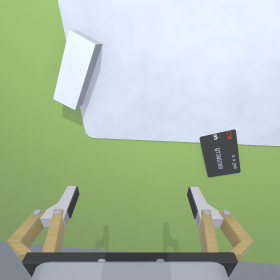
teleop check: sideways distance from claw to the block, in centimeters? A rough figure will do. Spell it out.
Left: eight centimetres.
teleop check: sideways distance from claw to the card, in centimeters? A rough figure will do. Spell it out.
Right: fourteen centimetres.
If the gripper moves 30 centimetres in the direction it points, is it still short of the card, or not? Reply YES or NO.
NO.
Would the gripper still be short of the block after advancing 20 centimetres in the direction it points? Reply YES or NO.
NO.
